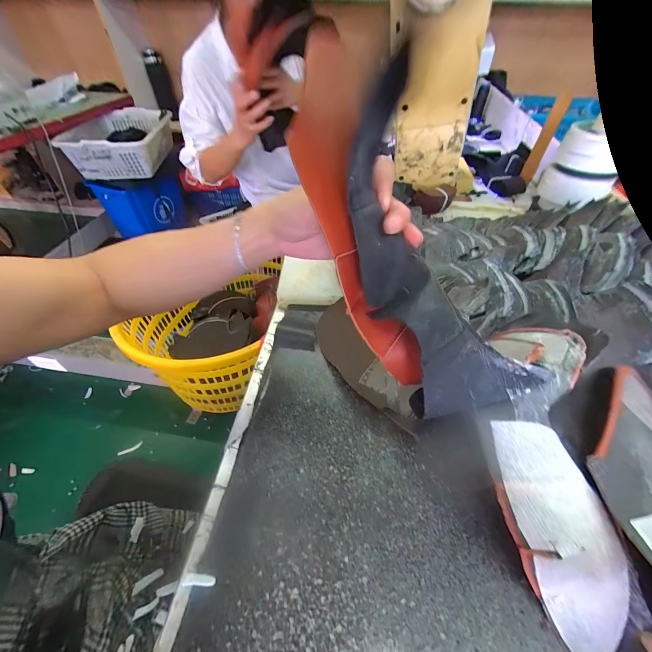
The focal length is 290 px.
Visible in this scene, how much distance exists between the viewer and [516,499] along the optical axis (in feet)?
0.654

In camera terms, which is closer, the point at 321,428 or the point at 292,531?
the point at 292,531

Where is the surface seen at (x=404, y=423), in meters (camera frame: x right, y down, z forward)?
(0.075, 0.092, 0.276)

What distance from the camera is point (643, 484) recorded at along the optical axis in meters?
0.198

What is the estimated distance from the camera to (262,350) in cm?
38.5

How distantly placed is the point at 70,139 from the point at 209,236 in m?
1.618

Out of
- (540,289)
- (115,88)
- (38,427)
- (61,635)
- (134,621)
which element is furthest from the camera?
(115,88)

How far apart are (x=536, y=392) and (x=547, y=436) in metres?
0.030

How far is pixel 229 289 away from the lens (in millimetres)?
1132

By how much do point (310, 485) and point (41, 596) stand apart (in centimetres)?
26.6

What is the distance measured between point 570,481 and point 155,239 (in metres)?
0.403

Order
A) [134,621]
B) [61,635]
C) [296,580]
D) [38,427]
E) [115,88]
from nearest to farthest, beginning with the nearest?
[296,580] < [61,635] < [134,621] < [38,427] < [115,88]

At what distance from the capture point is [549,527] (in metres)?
0.190

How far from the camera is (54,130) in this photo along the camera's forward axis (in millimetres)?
1282

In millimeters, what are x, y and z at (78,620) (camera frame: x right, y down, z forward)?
(-220, 262, 260)

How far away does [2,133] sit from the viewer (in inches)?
42.72

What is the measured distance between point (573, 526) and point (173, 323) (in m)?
1.044

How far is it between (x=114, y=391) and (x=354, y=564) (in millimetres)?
1421

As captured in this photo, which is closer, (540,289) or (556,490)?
(556,490)

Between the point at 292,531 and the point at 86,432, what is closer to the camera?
the point at 292,531

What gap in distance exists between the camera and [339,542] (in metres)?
0.229

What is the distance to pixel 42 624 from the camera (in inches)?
9.85

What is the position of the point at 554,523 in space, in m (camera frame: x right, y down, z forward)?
(0.149, 0.128, 0.190)
